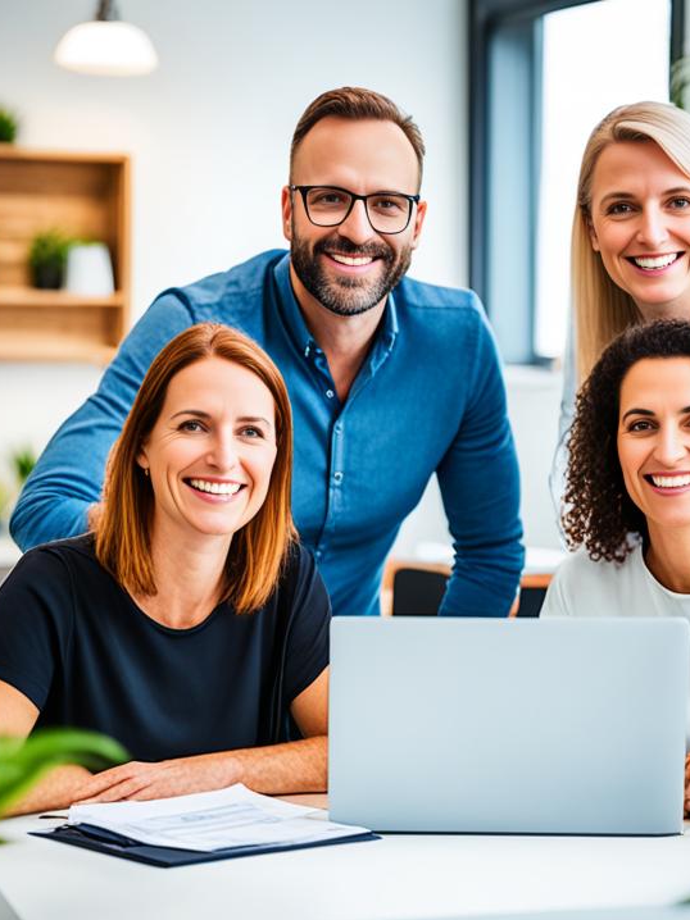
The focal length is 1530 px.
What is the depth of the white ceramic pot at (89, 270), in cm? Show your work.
Edges: (90, 243), (90, 298)
Actual span ≈ 18.7 cm
Apparent span = 298 − 243 = 55 px
Depth = focal length × actual span / apparent span = 1530 × 18.7 / 55 = 520.2 cm
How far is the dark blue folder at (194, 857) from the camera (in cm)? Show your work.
Edges: (33, 833), (365, 839)
Actual span ≈ 31.6 cm
Apparent span = √((365 − 33)² + (839 − 833)²) = 332 px
Depth = focal length × actual span / apparent span = 1530 × 31.6 / 332 = 145.6 cm
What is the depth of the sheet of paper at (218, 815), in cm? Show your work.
Edges: (67, 811), (369, 833)
Actual span ≈ 31.1 cm
Apparent span = √((369 − 67)² + (833 − 811)²) = 303 px
Depth = focal length × actual span / apparent span = 1530 × 31.1 / 303 = 157.0 cm
